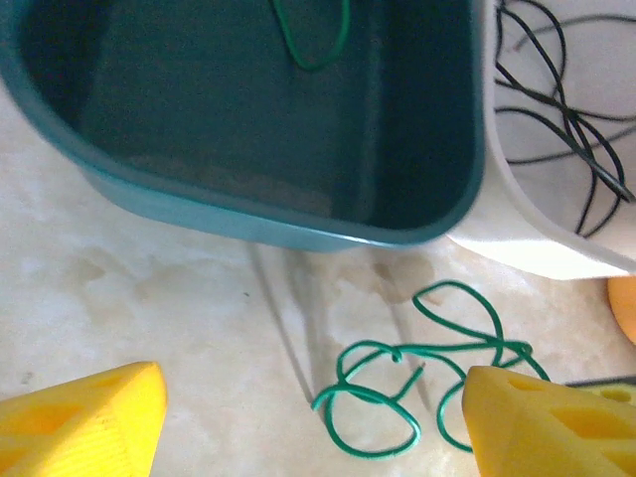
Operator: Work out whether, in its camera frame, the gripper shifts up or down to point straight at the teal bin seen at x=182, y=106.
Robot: up
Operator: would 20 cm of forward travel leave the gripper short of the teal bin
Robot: no
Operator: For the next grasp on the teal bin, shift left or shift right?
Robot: left
